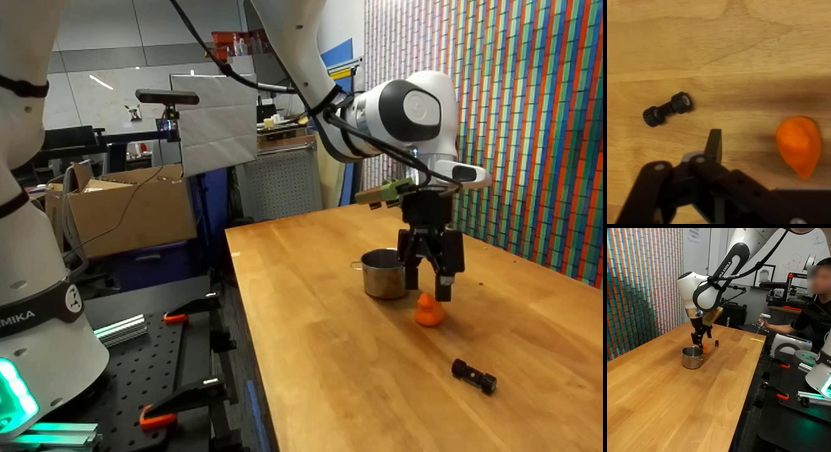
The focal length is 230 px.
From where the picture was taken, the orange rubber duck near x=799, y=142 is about 6.9 inches away.
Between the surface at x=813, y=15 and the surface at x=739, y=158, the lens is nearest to the surface at x=813, y=15.
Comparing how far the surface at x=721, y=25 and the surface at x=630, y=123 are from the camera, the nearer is the surface at x=721, y=25.
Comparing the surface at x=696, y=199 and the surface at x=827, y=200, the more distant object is the surface at x=696, y=199.
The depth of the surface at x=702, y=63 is 9.2 inches.
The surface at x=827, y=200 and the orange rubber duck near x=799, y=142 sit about 3.6 inches from each other.
